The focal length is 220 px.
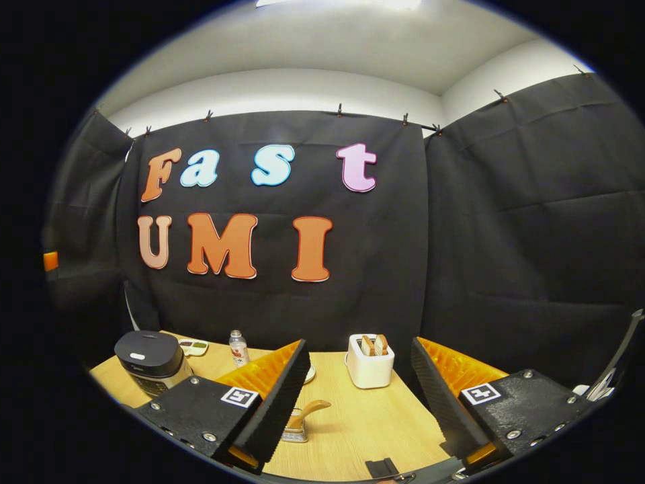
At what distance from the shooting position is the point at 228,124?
36.68 inches

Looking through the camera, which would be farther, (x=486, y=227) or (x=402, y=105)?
(x=402, y=105)

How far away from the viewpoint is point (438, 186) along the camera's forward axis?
942mm

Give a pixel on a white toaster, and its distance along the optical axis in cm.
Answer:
(369, 360), 53.4 cm

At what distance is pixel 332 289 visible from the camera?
933mm

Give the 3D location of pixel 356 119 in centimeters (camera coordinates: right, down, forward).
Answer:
(15.4, -76.2, 98.6)

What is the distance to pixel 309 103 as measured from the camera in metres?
1.04

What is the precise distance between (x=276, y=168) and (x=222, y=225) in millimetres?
387

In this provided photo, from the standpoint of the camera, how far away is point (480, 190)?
2.289ft

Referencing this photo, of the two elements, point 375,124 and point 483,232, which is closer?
point 483,232

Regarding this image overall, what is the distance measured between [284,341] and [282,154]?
999mm

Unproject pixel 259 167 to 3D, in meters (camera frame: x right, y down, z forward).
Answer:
(-0.316, -0.401, 0.938)

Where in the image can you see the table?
[363, 430]

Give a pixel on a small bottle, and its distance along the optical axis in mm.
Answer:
[237, 347], 641 mm

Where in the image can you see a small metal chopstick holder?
[292,433]

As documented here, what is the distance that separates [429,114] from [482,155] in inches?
50.84

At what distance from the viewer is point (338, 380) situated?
2.011ft

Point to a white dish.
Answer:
(195, 347)

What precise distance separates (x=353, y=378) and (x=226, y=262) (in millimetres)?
750

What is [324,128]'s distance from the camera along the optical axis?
970mm

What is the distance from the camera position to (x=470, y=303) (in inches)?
26.39

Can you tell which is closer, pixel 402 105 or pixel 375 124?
pixel 375 124
